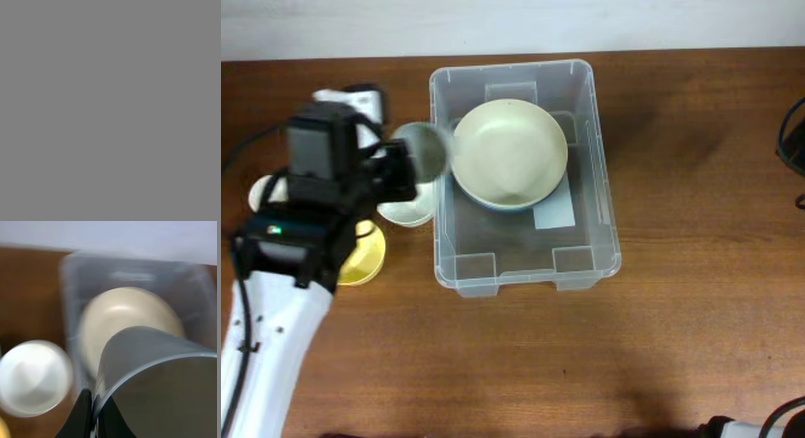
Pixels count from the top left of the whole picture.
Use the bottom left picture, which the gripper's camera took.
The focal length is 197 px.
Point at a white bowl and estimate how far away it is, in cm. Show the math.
Pixel: (31, 377)
Edge pixels: (12, 348), (50, 409)
Span in pixels = √((50 − 12)² + (409 − 348)²) = 72 px
Real span ≈ 13.0 cm
Distance from the camera = focal length × real span ÷ span in pixels = 197 × 13.0 ÷ 72 = 35.6 cm
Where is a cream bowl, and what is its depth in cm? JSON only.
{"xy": [126, 318], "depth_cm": 41.8}
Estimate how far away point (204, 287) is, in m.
0.378
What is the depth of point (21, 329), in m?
0.400
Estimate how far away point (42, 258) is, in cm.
48.5
